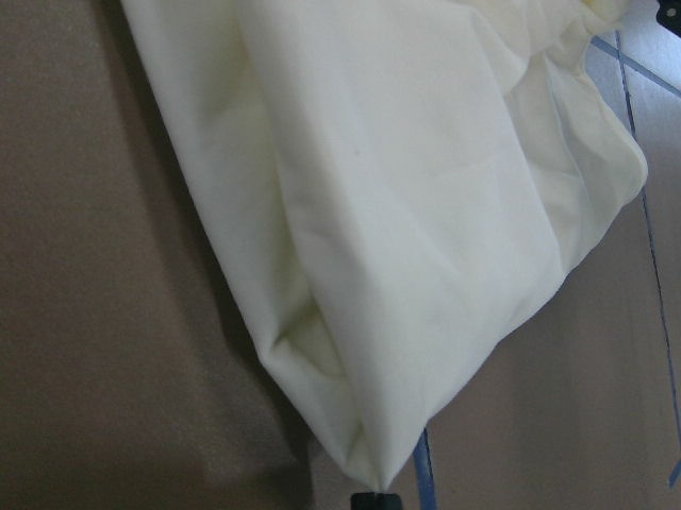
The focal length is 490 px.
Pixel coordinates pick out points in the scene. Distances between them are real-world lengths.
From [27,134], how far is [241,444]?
0.102 m

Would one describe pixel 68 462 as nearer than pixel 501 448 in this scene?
Yes

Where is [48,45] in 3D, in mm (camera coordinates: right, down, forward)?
(-73, -53, 123)

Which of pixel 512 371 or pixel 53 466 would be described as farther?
pixel 512 371

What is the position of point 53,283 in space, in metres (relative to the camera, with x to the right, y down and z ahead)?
(-0.069, 0.006, 0.119)

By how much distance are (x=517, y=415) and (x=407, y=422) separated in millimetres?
151

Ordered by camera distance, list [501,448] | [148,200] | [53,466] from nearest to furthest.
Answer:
[53,466] < [148,200] < [501,448]

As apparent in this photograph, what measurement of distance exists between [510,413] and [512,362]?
2.7 centimetres

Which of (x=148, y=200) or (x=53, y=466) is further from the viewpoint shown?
(x=148, y=200)

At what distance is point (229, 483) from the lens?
0.480 feet

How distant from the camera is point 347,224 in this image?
144 millimetres

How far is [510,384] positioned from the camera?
26.9 centimetres

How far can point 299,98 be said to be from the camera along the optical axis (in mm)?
151

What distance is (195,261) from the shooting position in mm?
144

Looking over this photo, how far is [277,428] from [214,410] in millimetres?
25

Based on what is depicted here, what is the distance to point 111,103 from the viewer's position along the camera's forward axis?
13.4cm

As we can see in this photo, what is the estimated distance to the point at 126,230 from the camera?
132 mm

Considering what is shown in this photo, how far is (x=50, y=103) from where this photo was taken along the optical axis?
0.123m

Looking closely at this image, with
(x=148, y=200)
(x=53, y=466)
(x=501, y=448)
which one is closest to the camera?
(x=53, y=466)

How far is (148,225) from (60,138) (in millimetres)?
30

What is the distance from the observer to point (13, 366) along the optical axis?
112 mm

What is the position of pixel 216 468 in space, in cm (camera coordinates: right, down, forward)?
(-3.6, 6.1, 14.3)

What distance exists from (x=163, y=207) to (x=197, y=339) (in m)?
0.039
